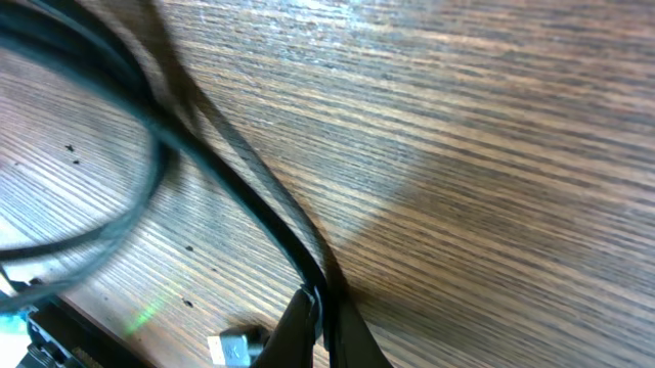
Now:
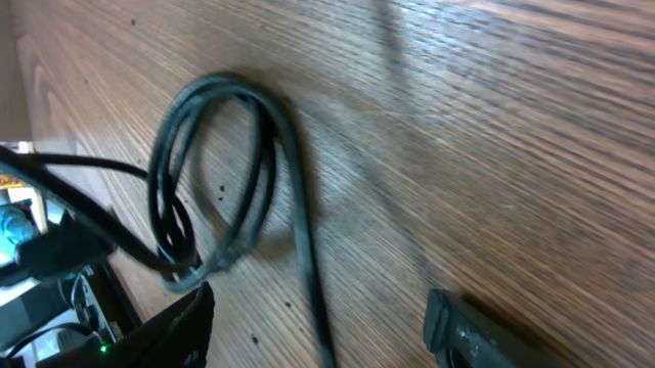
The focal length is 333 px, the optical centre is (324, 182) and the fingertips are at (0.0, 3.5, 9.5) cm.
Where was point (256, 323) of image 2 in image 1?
[179, 284]
